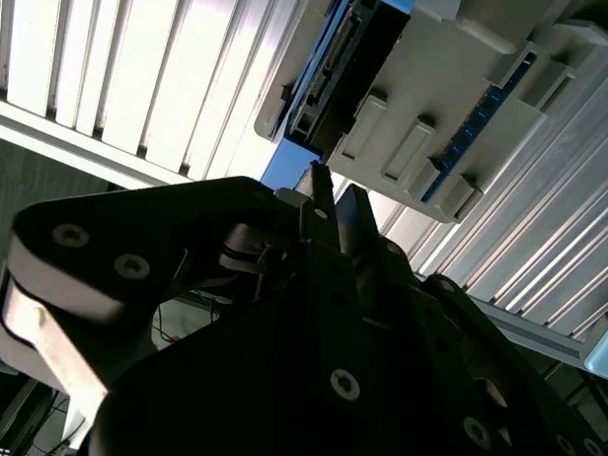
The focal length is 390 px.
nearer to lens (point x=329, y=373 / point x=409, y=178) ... Point x=329, y=373.
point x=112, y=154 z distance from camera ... 34.5 centimeters.
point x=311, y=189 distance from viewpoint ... 13.6 centimeters.
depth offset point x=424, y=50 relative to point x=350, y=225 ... 14.8 centimeters.
